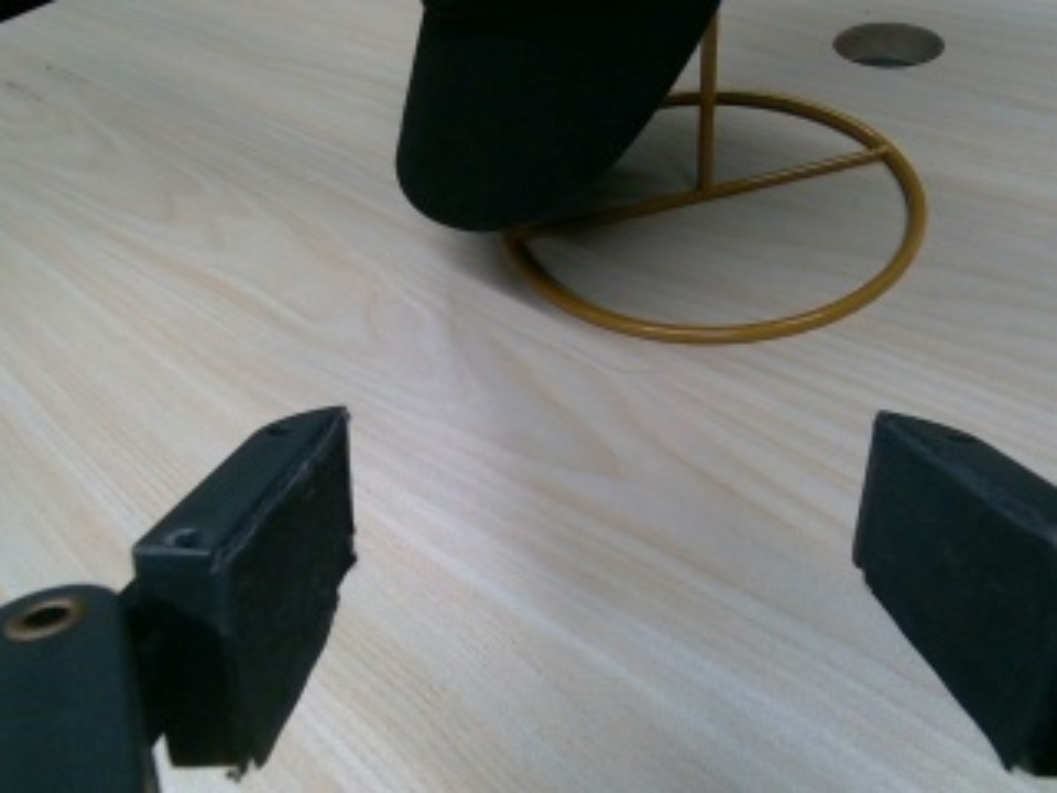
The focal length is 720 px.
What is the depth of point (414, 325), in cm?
25.4
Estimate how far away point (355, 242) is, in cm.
29.0
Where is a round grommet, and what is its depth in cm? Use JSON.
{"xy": [890, 44], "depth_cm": 34.6}
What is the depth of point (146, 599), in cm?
6.2
